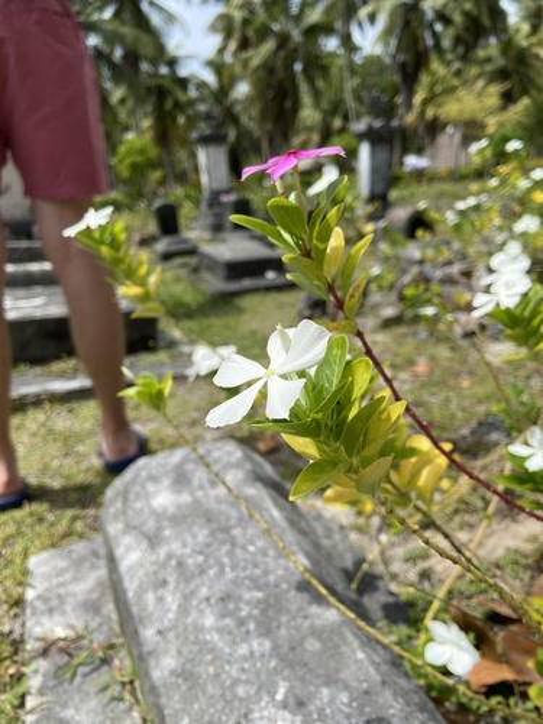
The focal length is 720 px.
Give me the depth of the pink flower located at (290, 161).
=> approx. 248 millimeters
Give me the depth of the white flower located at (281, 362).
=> approx. 226 millimeters
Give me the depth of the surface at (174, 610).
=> approx. 349 millimeters
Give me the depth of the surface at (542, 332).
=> approx. 339 millimeters
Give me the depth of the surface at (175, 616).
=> approx. 346 millimeters
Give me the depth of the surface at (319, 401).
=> approx. 236 millimeters
